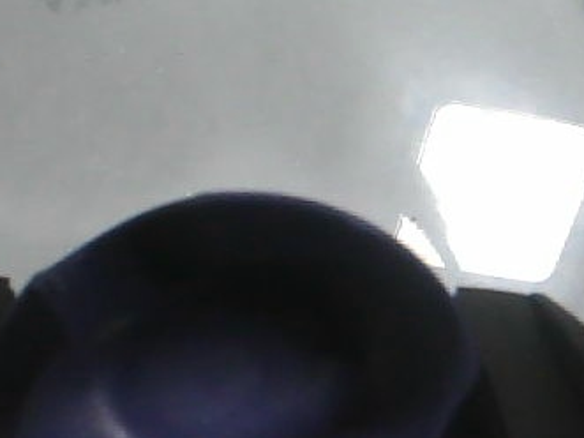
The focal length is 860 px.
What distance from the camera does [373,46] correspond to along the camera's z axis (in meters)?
0.151

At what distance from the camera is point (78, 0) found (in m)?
0.142

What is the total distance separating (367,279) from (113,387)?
32 mm

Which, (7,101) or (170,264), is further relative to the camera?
(7,101)

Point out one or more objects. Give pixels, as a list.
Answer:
- glass lid (193, 110)

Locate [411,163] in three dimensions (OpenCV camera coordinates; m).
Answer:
(0.022, -0.010, 0.161)

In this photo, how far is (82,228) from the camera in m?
0.159

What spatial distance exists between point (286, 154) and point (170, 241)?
2.49 inches

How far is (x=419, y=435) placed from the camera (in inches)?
3.85

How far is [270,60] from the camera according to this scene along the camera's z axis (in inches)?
5.90

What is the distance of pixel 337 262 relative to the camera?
0.099 meters

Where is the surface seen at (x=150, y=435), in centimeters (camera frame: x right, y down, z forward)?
(-1.6, 2.5, 10.1)

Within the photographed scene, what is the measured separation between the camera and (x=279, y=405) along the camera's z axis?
0.333 feet

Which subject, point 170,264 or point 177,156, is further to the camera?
point 177,156

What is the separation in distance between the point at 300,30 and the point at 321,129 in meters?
0.019

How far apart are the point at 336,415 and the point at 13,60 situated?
84 mm

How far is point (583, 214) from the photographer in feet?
0.553
